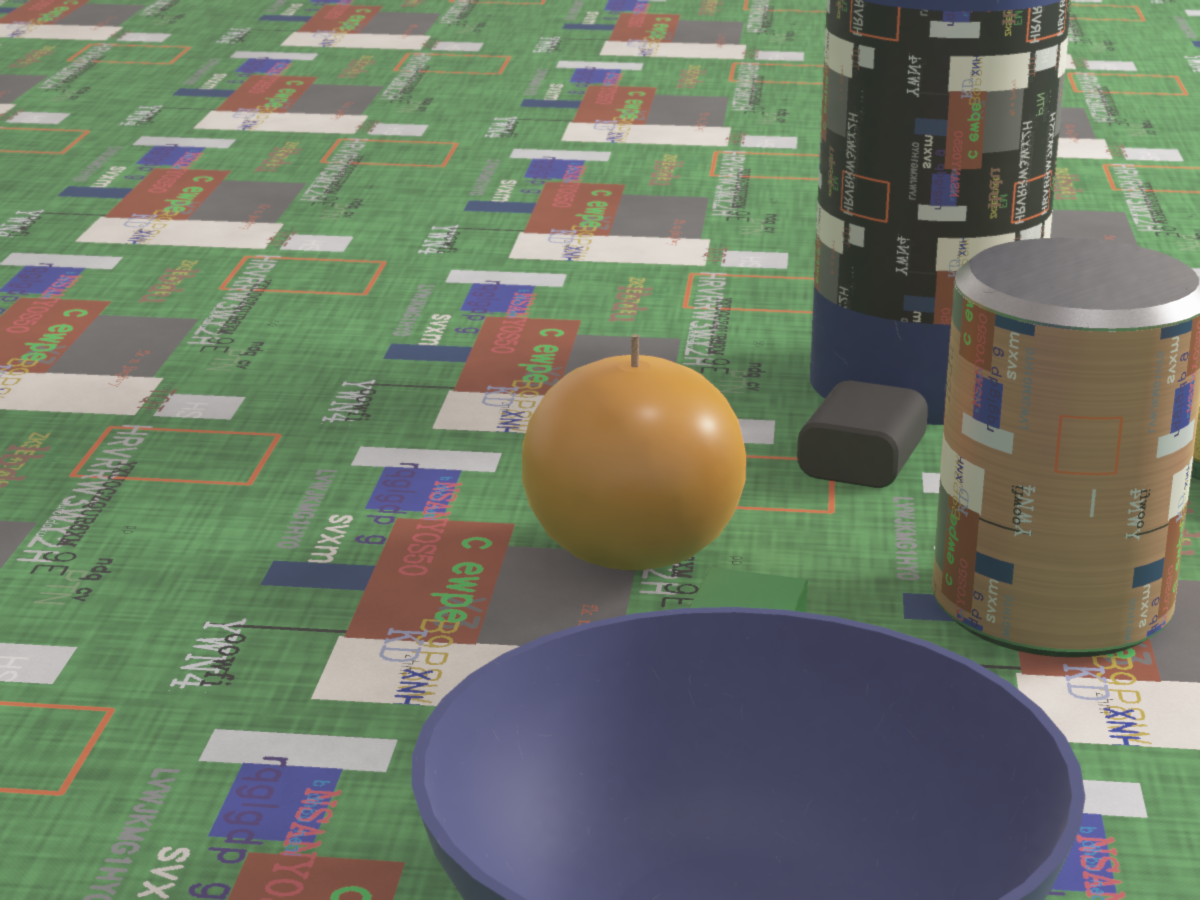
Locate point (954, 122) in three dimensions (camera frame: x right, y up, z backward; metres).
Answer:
(0.125, 0.116, -0.781)

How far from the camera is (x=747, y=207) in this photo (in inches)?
42.53

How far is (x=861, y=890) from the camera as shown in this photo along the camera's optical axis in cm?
54.1

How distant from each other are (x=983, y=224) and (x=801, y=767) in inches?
11.51

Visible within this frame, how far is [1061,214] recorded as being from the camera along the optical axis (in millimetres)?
1073

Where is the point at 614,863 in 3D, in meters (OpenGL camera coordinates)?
(0.004, -0.103, -0.550)

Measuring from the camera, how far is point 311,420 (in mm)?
827

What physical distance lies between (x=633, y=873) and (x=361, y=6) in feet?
3.454

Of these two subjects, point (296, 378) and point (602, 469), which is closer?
point (602, 469)

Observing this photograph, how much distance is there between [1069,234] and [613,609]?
0.444 metres

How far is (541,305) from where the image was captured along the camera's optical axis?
37.27 inches

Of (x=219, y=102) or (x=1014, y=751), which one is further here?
(x=219, y=102)

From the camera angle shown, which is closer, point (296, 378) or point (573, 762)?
point (573, 762)

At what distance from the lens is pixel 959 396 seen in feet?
2.137

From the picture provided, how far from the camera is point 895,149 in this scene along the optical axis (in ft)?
2.593

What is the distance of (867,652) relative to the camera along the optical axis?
0.570 metres

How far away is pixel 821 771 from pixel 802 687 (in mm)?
22
